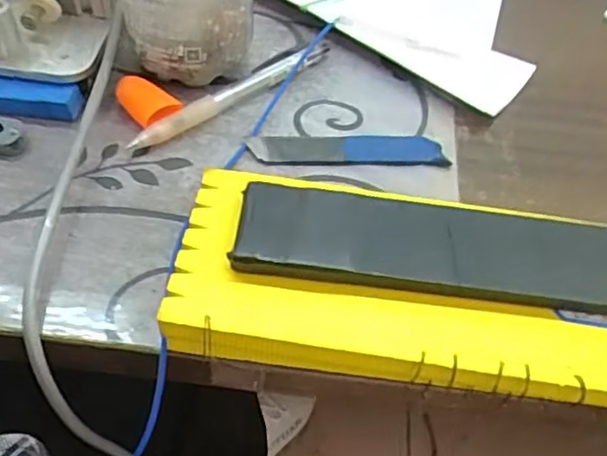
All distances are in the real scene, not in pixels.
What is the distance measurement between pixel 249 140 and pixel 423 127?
9.4 centimetres

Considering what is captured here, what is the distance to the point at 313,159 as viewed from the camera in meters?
0.31

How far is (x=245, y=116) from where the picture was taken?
32.8 centimetres

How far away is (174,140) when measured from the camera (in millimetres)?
312

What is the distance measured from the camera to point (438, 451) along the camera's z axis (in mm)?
901

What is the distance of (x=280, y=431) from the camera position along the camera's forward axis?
0.83 m

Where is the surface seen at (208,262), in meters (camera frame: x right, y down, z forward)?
(-0.037, 0.013, 0.242)

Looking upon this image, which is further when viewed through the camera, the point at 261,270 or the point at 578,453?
the point at 578,453

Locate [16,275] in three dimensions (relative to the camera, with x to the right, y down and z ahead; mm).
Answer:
(-123, 20, 264)

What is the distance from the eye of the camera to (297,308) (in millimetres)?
234

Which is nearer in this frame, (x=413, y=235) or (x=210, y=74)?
(x=413, y=235)

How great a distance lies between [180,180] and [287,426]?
612 mm

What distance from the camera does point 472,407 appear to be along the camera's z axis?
89.9 centimetres

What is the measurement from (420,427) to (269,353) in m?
0.72

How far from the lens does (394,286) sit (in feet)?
0.78

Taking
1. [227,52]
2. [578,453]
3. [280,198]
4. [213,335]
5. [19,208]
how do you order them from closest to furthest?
[213,335], [280,198], [19,208], [227,52], [578,453]

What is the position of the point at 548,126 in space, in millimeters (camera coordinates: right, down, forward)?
(133, -55, 337)

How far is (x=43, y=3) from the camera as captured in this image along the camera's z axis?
0.33 m

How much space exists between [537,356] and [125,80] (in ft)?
0.79

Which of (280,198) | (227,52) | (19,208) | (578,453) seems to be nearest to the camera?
(280,198)

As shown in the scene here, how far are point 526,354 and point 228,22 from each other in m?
0.21

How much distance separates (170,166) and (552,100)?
0.21 meters
